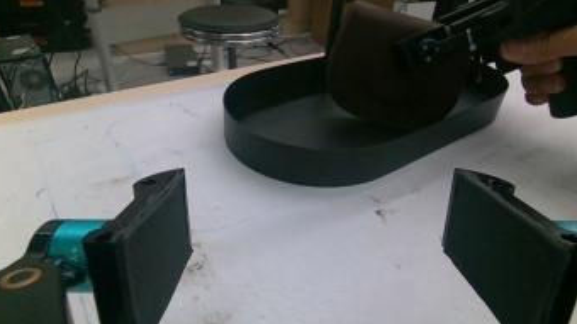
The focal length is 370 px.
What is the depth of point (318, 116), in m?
0.351
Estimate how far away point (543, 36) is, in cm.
25.5
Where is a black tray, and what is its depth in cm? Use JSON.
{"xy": [296, 109], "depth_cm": 35.9}
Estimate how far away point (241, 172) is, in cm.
27.2
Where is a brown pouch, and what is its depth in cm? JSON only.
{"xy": [397, 99], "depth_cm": 30.1}
